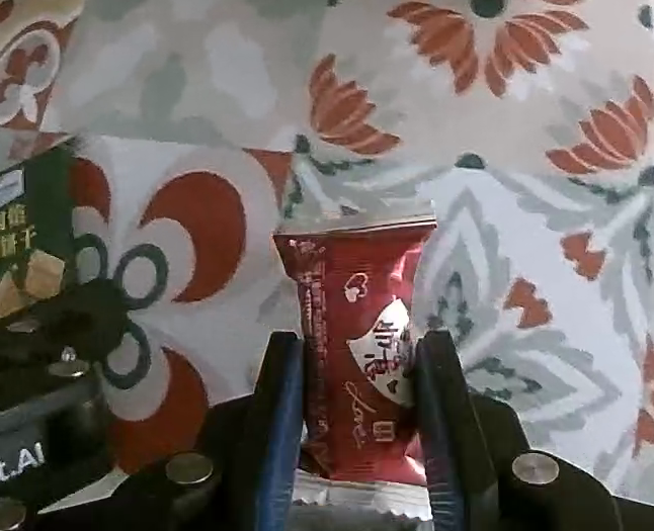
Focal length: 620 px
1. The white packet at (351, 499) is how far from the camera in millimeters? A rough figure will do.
128 millimetres
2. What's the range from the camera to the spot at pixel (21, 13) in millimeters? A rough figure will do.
202 millimetres
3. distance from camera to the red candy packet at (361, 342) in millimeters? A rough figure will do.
113 millimetres
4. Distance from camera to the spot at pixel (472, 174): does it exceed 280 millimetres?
no
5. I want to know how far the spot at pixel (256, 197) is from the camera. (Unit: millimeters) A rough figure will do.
158 millimetres
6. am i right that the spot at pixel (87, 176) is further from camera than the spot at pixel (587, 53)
yes
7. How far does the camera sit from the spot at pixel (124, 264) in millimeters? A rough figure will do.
164 millimetres
